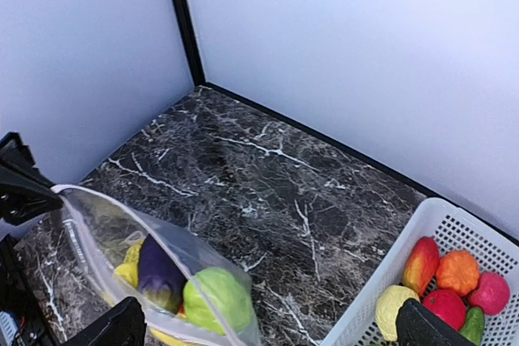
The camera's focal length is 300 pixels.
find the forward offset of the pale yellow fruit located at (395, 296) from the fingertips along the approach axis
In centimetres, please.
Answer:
Looks like 20 centimetres.
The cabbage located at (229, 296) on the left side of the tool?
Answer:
Yes
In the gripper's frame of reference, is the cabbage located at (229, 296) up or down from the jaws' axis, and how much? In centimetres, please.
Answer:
In the gripper frame, the vertical correction needed to align with the cabbage located at (229, 296) is 13 centimetres down.
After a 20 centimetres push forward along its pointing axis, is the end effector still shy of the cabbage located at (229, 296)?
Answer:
No
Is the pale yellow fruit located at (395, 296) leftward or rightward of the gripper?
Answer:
Right, I think.
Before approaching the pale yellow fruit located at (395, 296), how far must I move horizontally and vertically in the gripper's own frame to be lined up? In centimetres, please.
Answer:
The gripper should go 18 centimetres to the right and 24 centimetres down.
